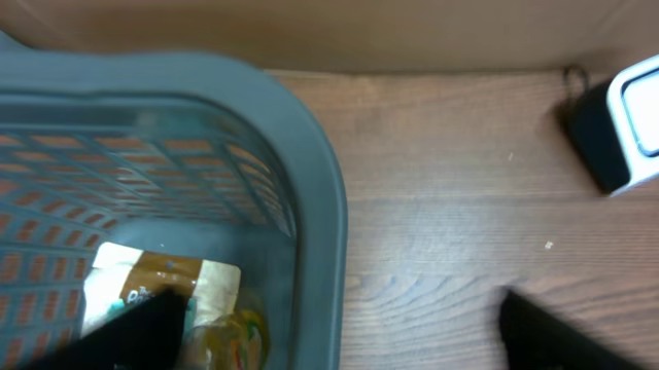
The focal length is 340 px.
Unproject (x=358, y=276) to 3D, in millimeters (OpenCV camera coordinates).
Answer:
(32, 104, 380)

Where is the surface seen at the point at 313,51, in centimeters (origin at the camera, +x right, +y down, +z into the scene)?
(-2.1, -16.8, 42.0)

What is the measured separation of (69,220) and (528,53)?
0.533 meters

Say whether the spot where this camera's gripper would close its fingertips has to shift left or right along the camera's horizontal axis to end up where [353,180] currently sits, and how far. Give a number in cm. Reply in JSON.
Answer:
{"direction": "right", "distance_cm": 2.9}

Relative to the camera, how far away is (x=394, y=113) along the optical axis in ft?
1.395

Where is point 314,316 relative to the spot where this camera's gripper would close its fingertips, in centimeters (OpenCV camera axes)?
(-0.4, 0.8, 1.1)

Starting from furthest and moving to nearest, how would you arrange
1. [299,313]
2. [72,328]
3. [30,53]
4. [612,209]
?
[612,209] → [72,328] → [30,53] → [299,313]

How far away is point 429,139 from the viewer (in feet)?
1.361

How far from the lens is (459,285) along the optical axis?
372 millimetres

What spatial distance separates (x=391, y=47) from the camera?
40.6 centimetres

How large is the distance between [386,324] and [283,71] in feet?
1.119

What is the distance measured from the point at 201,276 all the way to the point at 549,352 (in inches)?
13.61

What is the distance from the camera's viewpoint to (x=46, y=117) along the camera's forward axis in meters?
0.149

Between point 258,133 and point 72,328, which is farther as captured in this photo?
point 72,328

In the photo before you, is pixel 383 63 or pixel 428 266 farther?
pixel 383 63

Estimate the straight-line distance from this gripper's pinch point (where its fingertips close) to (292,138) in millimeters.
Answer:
58

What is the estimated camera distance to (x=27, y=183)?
0.251 m

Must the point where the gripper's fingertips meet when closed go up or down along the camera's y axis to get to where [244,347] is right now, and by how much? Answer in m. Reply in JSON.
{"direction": "down", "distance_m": 0.103}

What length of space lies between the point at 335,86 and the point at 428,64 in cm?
12.5

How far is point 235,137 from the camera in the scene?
14.4cm

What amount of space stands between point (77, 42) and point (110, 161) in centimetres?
33.6

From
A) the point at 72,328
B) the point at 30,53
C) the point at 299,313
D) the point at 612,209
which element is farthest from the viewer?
the point at 612,209

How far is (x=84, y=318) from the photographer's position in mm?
332

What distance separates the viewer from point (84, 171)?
22.0cm

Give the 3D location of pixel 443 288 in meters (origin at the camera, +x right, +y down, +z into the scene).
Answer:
(0.126, 0.115, 0.372)

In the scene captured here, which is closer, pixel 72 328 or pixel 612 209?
pixel 72 328

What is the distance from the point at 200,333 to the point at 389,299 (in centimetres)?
20.5
